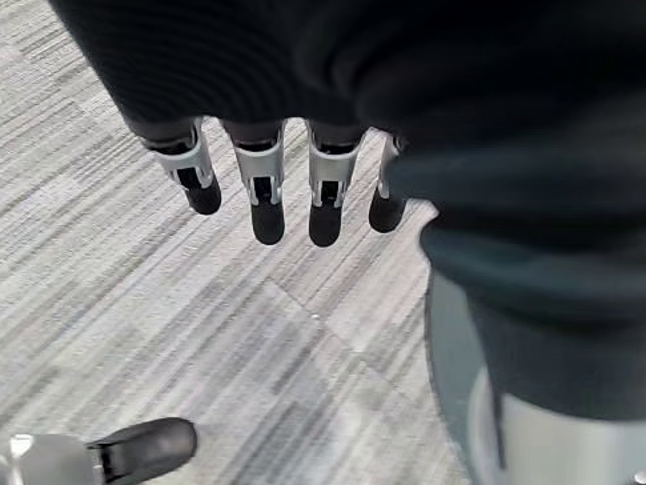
The camera is separated from the point at [369, 36] by 2.3 in.
The range from the camera to the point at [176, 461] is 17.2 in.
Along the camera's viewing axis, the point at [394, 172] is 2.9 in out.
Out of the point at [397, 397] and the point at [549, 401], closest to the camera is the point at [549, 401].
The actual distance between the point at [397, 397] and the point at [295, 480] is close to 7.0 in.
